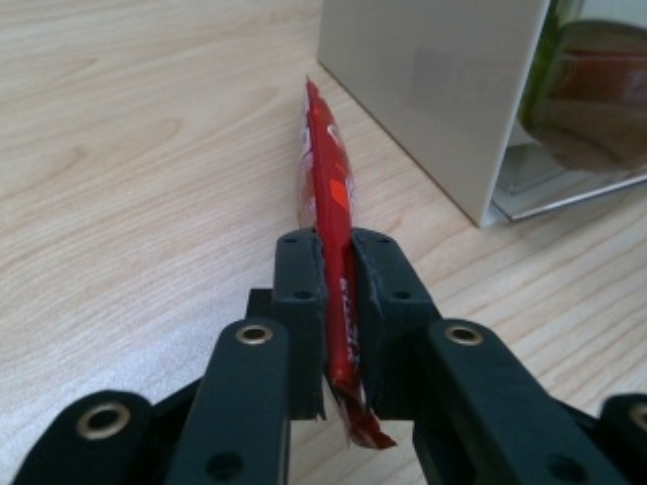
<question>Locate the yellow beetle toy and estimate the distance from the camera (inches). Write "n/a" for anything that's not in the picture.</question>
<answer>n/a</answer>
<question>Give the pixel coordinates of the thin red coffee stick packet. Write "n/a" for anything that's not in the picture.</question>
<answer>(326,192)</answer>
